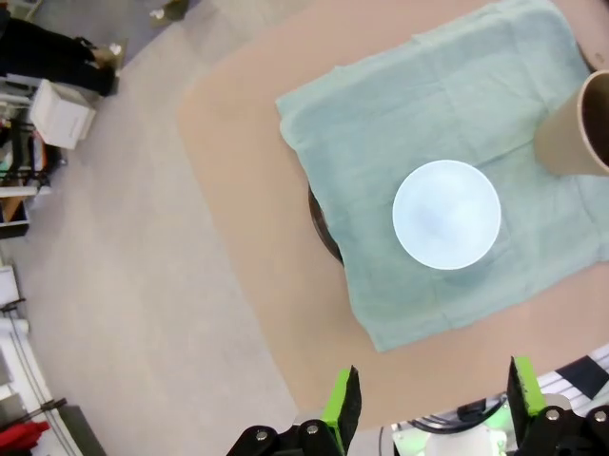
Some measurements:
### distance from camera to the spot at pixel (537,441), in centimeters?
6.3 cm

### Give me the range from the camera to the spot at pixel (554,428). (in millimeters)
61 mm

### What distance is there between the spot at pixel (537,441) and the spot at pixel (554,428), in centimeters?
0.6 cm

